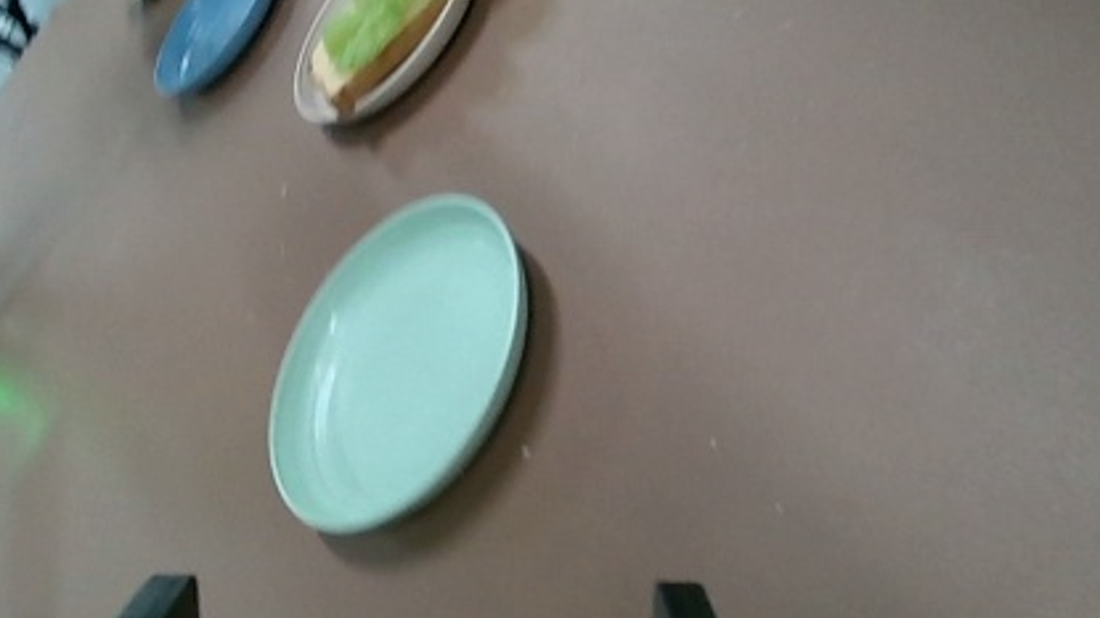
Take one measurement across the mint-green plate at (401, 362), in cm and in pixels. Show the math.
True size: about 19.8 cm
Edges: (319, 529), (482, 201)
Size in the image = sqrt((482 - 319)^2 + (529 - 201)^2) = 366 px
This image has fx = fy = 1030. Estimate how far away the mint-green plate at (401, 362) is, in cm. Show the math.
Distance from the camera = focal length * true size / size in the image = 1030 * 19.8 / 366 = 55.7 cm
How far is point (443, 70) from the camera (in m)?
0.736
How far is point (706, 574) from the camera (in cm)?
40.0
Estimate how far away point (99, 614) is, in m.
0.701
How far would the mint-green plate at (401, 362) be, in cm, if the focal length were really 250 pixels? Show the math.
Distance from the camera = focal length * true size / size in the image = 250 * 19.8 / 366 = 13.5 cm
